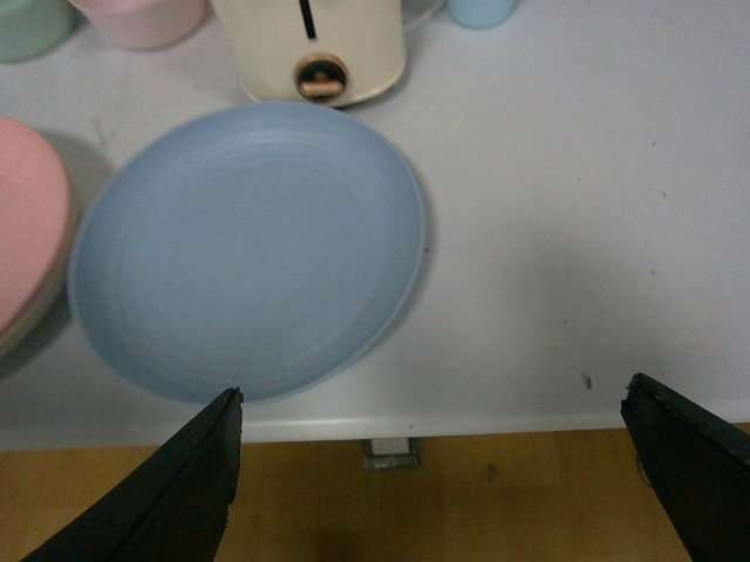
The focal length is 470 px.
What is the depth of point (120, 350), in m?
0.27
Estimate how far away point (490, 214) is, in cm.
32.9
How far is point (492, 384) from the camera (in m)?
0.27
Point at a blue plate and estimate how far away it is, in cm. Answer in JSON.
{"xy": [247, 246], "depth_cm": 32.5}
